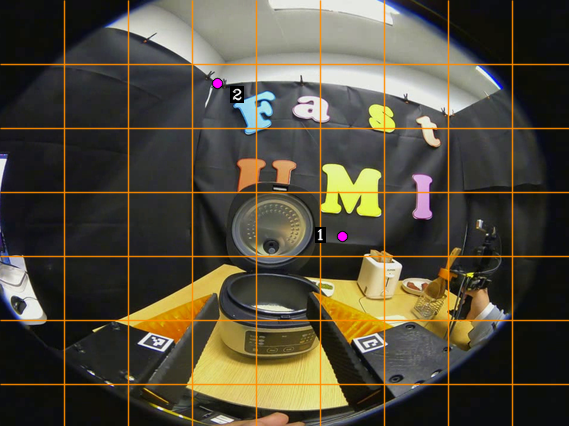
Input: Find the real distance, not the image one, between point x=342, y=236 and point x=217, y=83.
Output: around 139.6 centimeters
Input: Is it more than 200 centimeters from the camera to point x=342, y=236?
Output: no
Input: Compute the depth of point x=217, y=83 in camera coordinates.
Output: around 96.2 centimeters
